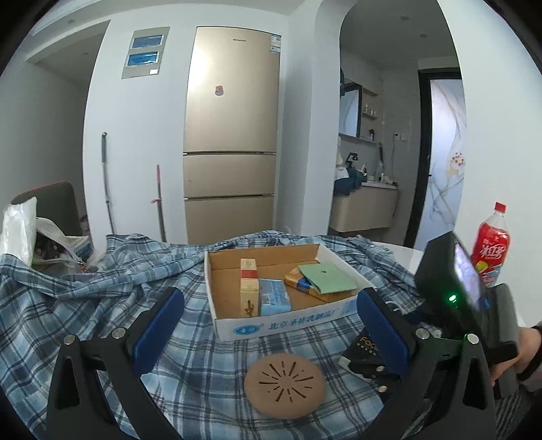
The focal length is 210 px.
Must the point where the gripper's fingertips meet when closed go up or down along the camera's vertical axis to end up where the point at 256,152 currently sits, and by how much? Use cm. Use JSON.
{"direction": "up", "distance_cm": 46.0}

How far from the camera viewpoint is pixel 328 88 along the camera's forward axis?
1179 mm

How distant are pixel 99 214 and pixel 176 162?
2.612ft

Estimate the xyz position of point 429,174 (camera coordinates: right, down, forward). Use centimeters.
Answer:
(151.6, -52.1, 151.7)

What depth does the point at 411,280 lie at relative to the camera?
1.034 feet

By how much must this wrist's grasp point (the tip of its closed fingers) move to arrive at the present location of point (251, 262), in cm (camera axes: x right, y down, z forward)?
(-2.9, 1.6, 18.0)

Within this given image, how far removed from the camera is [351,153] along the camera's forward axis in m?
1.726

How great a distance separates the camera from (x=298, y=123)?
137.1cm

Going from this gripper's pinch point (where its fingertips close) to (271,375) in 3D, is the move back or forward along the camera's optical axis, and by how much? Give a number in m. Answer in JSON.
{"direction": "forward", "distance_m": 0.038}

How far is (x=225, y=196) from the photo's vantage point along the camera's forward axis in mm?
1136

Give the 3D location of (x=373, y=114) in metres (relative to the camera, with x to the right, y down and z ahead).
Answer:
(1.099, -1.227, 1.800)

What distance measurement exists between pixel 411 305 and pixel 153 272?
0.453m

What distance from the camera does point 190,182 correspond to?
1043 millimetres

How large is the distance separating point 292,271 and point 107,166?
5.425 ft

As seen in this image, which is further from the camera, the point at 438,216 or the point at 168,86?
the point at 438,216

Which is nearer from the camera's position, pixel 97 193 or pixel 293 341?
pixel 293 341

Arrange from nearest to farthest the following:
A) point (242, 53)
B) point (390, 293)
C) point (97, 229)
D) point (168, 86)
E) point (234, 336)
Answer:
point (234, 336) < point (390, 293) < point (242, 53) < point (168, 86) < point (97, 229)

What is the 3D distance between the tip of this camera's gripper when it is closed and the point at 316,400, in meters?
0.132

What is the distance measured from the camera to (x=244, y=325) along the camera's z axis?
0.217 meters

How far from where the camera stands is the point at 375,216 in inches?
66.34

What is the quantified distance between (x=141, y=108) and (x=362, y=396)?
1.833 metres

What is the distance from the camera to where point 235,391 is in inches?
6.28

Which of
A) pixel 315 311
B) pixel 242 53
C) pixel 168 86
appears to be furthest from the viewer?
pixel 168 86

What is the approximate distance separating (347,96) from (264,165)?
60.46 inches

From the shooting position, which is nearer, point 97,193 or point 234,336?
point 234,336

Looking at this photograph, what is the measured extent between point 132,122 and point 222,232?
1.132m

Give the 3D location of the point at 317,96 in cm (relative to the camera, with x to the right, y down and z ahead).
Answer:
(31.3, -89.5, 117.9)
